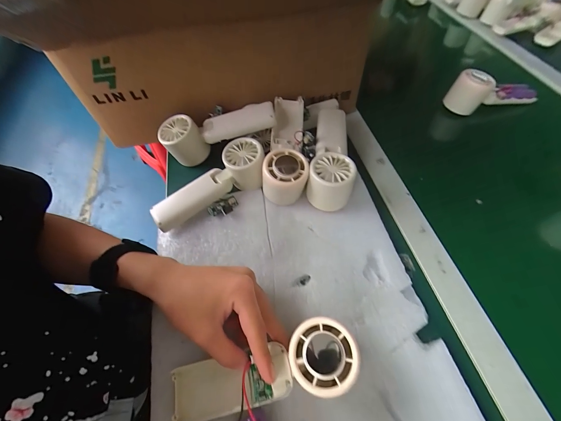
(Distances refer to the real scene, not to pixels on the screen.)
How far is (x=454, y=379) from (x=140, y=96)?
1.581 feet

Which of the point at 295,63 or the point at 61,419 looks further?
the point at 295,63

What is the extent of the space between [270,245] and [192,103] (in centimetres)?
23.4

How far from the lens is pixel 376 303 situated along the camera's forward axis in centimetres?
26.9

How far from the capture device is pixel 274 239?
12.18 inches

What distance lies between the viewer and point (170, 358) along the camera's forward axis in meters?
0.24

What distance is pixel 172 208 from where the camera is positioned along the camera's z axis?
0.32m

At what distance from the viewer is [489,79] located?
1.366 feet

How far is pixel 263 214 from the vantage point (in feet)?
1.07

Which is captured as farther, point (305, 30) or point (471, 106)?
point (471, 106)

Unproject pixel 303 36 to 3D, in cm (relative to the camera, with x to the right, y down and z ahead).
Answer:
(2.9, -22.5, 32.5)

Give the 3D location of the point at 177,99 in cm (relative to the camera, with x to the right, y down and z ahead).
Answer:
(-14.5, -15.7, 35.3)

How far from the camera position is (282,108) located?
1.260 ft

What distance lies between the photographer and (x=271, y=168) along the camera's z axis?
30.0 centimetres

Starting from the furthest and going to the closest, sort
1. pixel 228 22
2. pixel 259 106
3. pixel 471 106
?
pixel 471 106
pixel 259 106
pixel 228 22

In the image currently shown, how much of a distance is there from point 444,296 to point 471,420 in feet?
0.36

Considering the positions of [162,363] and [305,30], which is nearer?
[162,363]

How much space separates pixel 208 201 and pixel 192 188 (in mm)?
26

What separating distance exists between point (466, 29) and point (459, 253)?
1.908 ft

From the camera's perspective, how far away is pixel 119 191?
49.76 inches

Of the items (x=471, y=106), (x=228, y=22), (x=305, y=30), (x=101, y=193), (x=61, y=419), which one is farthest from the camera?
(x=101, y=193)

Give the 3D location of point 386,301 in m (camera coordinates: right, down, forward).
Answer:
(0.114, 0.098, 0.270)

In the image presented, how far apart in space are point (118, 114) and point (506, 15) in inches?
34.03
